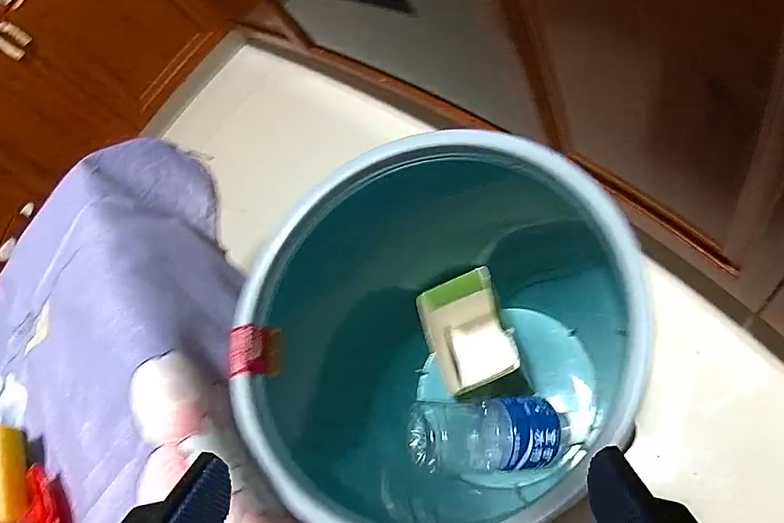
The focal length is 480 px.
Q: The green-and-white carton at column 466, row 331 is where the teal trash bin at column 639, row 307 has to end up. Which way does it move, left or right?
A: left
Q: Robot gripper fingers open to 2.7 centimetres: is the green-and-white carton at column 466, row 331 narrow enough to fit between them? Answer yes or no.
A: no
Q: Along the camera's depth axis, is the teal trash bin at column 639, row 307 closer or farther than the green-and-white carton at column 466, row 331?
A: closer
